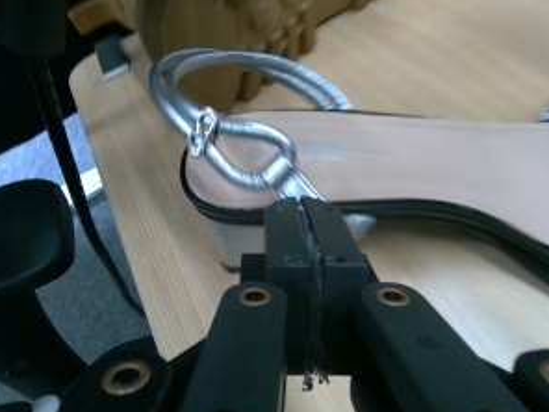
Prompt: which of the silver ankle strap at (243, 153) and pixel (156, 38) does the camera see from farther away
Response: Farther: pixel (156, 38)

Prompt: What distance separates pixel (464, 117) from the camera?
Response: 8 inches, roughly.

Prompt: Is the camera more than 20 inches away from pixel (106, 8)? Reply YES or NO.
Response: NO

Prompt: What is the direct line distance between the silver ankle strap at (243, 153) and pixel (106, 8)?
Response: Close to 8 inches.

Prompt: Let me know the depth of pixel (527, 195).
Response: About 6 inches.

